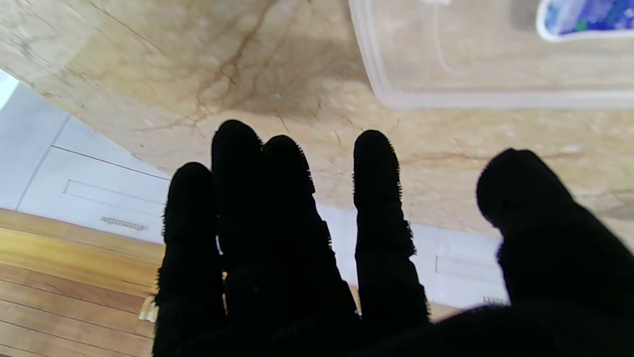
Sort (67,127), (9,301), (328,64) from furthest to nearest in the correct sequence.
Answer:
(67,127), (9,301), (328,64)

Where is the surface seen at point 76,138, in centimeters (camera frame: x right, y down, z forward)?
(-45.0, -7.4, 50.0)

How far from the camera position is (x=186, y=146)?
36.7 centimetres

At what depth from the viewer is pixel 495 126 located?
0.641 ft

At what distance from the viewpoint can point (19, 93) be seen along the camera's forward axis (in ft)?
1.63

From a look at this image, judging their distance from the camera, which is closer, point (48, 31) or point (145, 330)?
point (48, 31)

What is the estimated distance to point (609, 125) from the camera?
0.17m

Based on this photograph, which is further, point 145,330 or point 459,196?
point 145,330

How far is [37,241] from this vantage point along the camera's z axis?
45.9 cm

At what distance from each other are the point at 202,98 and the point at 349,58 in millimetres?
153

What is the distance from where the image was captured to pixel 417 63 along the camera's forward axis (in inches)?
6.44

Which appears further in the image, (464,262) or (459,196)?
(464,262)

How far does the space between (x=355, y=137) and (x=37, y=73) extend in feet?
1.11

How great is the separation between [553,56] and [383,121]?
10.8cm

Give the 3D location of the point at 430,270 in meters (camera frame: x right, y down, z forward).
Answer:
(0.199, 0.162, 0.474)

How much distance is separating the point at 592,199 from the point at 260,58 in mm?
333

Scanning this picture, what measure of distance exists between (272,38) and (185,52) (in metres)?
0.08

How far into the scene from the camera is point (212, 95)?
0.25m

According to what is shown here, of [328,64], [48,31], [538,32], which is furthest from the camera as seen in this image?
[48,31]

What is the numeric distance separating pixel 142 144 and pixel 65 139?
0.23m

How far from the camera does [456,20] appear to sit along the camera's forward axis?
0.442ft

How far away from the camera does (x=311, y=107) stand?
0.23 meters

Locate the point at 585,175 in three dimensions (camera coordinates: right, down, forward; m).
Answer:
(0.227, -0.002, 0.224)
